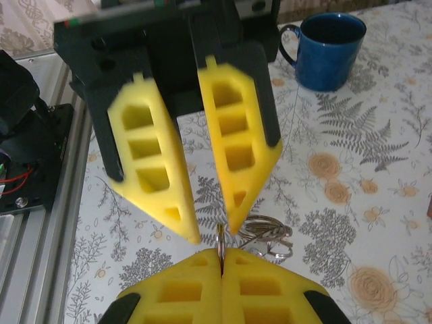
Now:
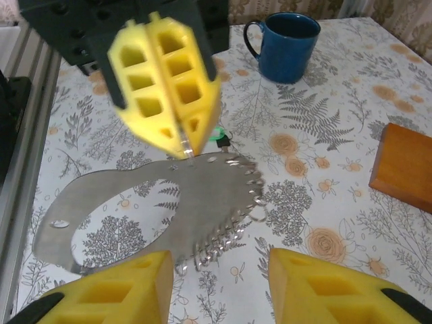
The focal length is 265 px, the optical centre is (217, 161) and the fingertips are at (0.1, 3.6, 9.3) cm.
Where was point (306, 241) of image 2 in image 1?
[349, 283]
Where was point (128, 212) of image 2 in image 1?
[161, 245]
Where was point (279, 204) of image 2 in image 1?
[318, 237]
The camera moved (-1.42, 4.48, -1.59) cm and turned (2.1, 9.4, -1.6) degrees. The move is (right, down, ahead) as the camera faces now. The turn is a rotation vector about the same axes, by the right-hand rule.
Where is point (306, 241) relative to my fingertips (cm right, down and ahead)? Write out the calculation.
In image 1: (349, 283)
Lens distortion: small
Without the rotation = (349, 283) rotated by (-2.1, -9.4, 1.6) degrees = (297, 290)
Parallax in y = 290 - 241 = 49 px
Pixels from centre = 290 - 161 = 129 px
Depth = (focal length * move down - pixels from centre * move ahead) / parallax = (265 * 4.48 - 129 * (-1.59)) / 49 = (1187.2 - (-205.11)) / 49 = 1392.31 / 49 = 28.4 cm
Right of the camera = (x - centre x) * depth / focal length = (306 - 217) * 28.4 / 265 = 9.5 cm
Down from the camera = (y - centre y) * depth / focal length = (241 - 161) * 28.4 / 265 = 8.6 cm
From the fingertips = (right, down, depth) - fingertips = (9.5, 8.6, 28.4) - (0.1, 3.6, 9.3) = (9.4, 5.0, 19.1) cm
Between the fingers? no
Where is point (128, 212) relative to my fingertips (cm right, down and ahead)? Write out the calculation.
In image 1: (161, 245)
Lens distortion: small
Without the rotation = (161, 245) rotated by (-2.1, -9.4, 1.6) degrees = (110, 258)
Parallax in y = 258 - 212 = 46 px
Pixels from centre = 258 - 161 = 97 px
Depth = (focal length * move down - pixels from centre * move ahead) / parallax = (265 * 4.48 - 97 * (-1.59)) / 46 = (1187.2 - (-154.23)) / 46 = 1341.43 / 46 = 29.2 cm
Right of the camera ~ -9.9 cm
Down from the camera ~ 5.7 cm
From the fingertips = (right, down, depth) - fingertips = (-9.9, 5.7, 29.2) - (0.1, 3.6, 9.3) = (-10.0, 2.1, 19.9) cm
Between the fingers? no
